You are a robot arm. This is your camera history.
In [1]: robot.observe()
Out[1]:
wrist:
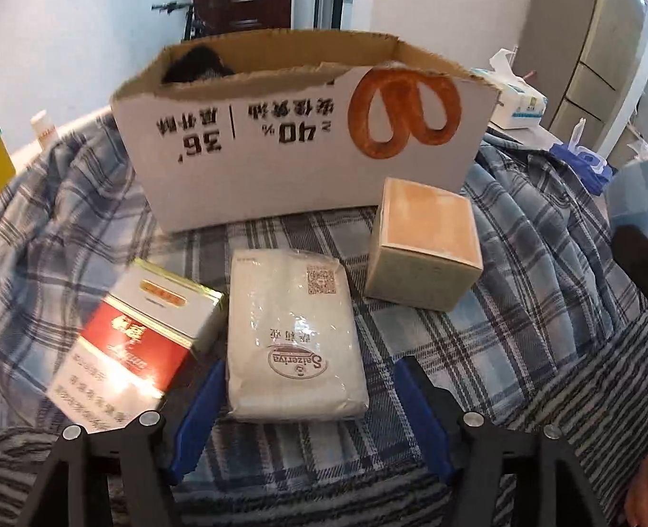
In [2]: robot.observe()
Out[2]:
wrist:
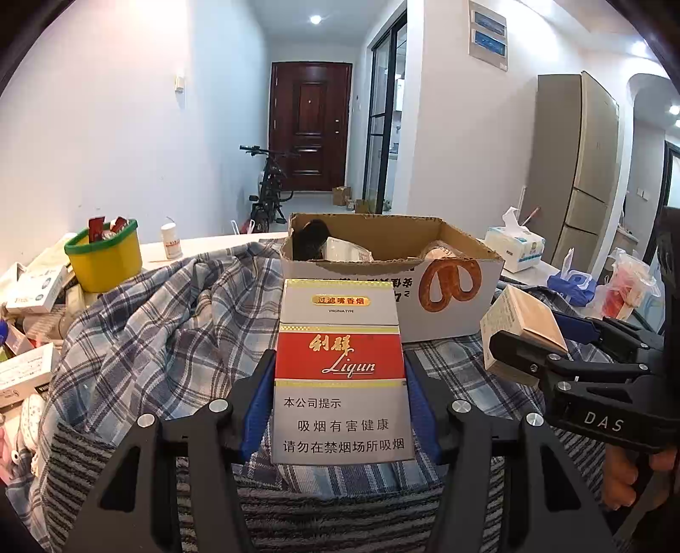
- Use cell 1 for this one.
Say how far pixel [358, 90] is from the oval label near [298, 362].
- 0.13 meters.
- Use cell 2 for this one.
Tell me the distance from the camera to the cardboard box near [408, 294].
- 0.23 meters.
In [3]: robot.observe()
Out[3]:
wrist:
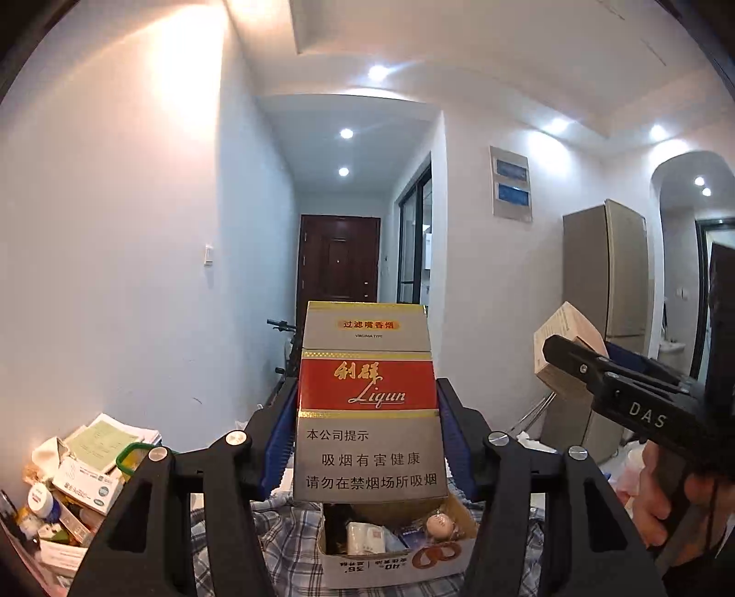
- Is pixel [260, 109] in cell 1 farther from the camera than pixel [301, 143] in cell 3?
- Nope.
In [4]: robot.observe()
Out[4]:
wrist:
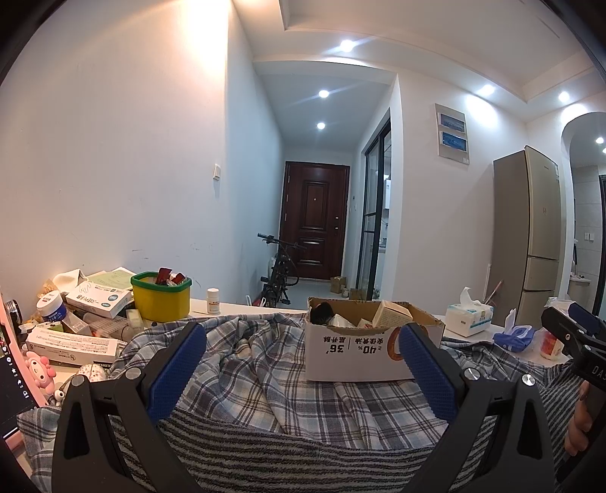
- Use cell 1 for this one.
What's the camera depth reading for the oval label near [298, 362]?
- 0.11 meters.
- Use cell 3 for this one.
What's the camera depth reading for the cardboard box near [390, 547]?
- 0.30 meters.
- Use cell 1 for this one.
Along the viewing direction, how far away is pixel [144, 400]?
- 0.09 meters.
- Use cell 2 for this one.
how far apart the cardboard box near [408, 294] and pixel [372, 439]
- 0.15 meters.
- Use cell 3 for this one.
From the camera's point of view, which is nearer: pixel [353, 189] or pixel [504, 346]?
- Pixel [504, 346].
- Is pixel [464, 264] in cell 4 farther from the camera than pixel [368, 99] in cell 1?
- Yep.
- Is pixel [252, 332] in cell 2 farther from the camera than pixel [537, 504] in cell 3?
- Nope.
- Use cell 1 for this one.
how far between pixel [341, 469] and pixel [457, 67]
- 0.25 meters.
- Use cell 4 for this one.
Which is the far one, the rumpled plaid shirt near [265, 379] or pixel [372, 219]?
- Pixel [372, 219].
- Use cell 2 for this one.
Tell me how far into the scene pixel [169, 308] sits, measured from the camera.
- 0.25 meters.
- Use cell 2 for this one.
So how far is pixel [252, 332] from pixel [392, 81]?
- 2.53 meters.
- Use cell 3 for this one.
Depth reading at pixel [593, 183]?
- 1.64 meters.
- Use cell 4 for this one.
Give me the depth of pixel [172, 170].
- 0.87 meters.
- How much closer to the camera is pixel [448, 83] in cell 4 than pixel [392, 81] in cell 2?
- 0.43 meters.
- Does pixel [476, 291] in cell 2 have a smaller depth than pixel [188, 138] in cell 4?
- Yep.
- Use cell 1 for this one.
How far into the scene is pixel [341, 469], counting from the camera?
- 0.10 meters.
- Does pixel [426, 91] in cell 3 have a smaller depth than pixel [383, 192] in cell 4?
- Yep.
